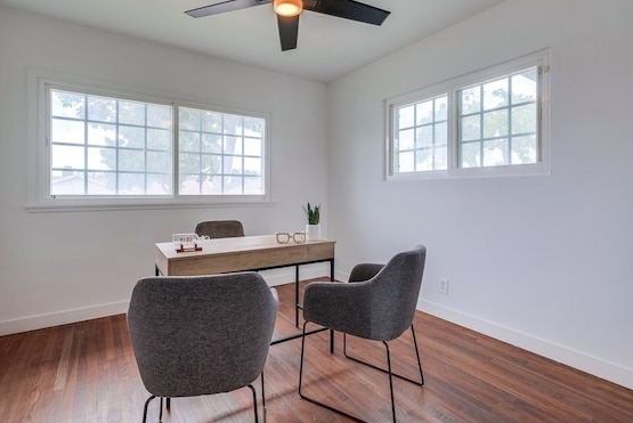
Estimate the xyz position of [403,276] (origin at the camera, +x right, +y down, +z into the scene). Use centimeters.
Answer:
(43, 32, 165)

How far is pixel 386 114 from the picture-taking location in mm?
3515

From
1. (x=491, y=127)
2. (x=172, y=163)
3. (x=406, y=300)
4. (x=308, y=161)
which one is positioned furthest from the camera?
(x=308, y=161)

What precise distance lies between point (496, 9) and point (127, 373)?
145 inches

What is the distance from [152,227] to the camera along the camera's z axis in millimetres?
3076

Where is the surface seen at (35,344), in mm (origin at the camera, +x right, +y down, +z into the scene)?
(-2091, 989, 2333)

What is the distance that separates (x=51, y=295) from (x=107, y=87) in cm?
187

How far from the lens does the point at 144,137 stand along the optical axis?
119 inches

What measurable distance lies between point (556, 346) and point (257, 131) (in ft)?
10.9

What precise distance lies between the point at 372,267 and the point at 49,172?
2.73 m

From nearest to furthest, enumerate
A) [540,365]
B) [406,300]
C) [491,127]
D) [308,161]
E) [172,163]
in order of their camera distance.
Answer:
[406,300], [540,365], [491,127], [172,163], [308,161]

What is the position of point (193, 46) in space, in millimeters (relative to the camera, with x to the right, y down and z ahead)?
(-1231, -1647, 3089)

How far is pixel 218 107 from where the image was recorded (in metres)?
3.42

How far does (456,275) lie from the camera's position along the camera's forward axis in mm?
2910

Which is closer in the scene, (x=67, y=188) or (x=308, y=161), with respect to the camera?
(x=67, y=188)

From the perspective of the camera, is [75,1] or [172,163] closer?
[75,1]

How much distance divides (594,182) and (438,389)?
1602 millimetres

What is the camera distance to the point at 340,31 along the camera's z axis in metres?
2.86

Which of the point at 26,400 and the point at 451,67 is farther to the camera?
the point at 451,67

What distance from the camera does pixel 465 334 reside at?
2710 millimetres

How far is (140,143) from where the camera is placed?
9.89 ft

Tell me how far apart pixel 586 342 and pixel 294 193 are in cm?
294

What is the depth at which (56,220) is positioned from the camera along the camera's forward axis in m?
2.62
